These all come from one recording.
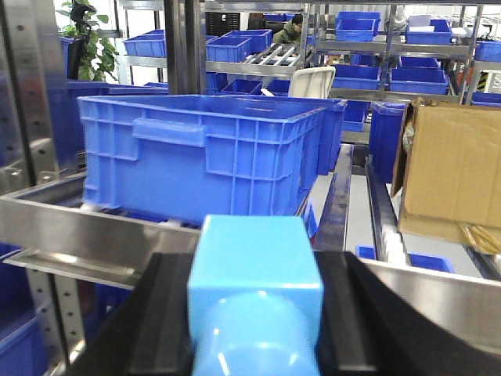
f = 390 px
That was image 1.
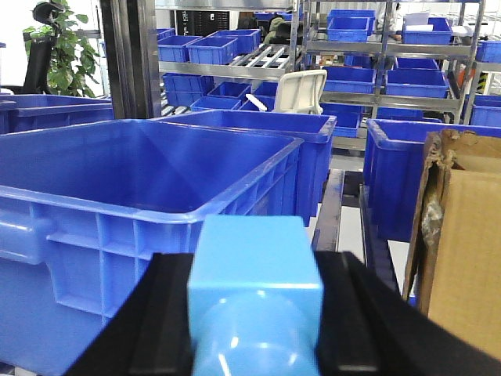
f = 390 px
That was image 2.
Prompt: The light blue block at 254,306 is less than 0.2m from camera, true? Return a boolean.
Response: True

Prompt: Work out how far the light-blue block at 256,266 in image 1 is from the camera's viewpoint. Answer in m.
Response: About 0.09m.

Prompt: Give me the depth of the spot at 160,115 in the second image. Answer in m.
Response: About 0.96m.

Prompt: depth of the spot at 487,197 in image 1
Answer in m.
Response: About 0.51m.

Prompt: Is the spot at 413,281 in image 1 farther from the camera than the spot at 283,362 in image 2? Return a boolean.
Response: True

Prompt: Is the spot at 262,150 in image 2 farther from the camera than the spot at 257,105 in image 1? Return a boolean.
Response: False

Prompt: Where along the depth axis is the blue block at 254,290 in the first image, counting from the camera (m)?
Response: About 0.09m.

